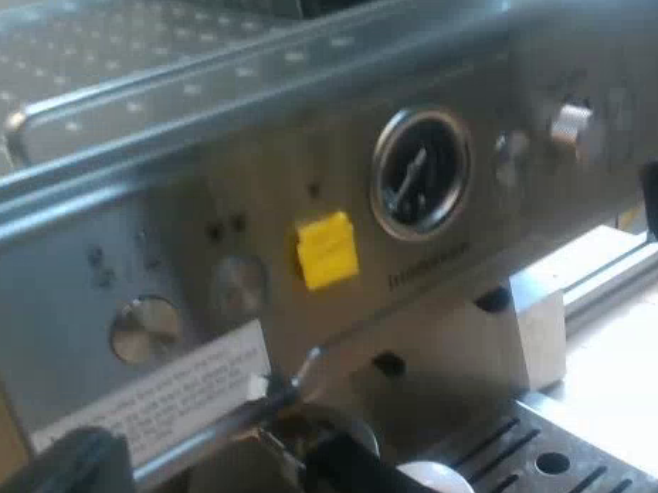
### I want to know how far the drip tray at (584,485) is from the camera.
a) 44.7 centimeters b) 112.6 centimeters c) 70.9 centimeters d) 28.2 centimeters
a

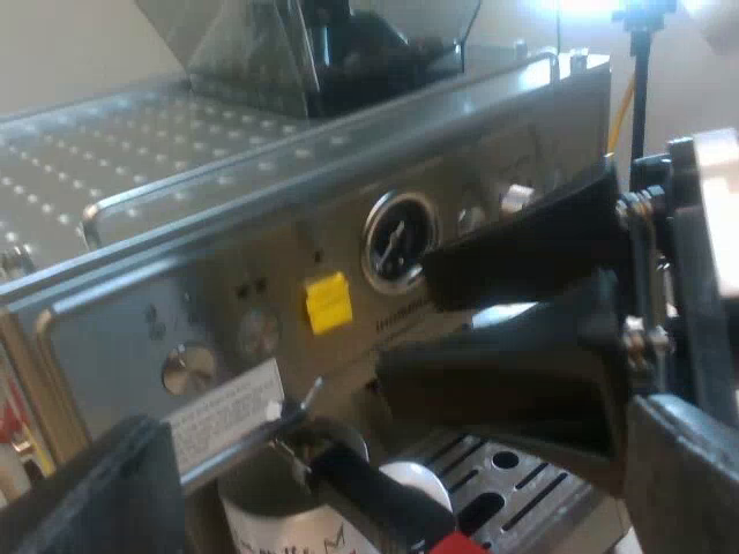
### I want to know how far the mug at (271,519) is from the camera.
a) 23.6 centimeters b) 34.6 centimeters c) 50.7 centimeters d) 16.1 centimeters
b

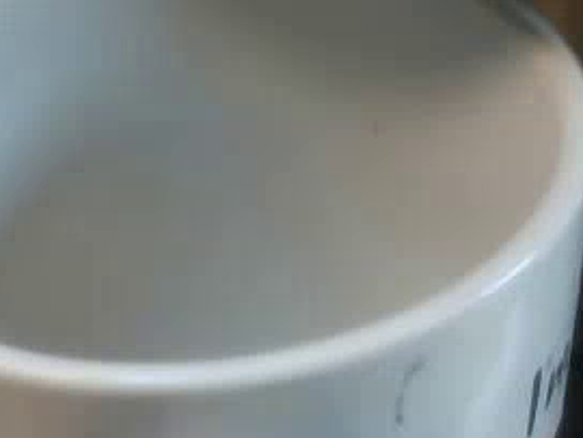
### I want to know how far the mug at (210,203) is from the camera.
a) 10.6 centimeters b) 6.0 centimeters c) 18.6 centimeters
c

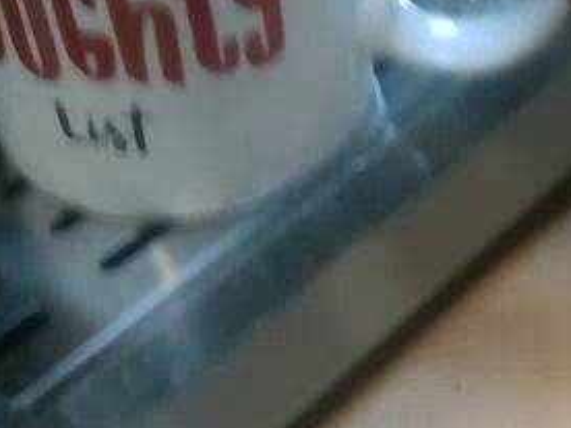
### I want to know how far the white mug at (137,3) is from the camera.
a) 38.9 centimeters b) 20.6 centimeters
b

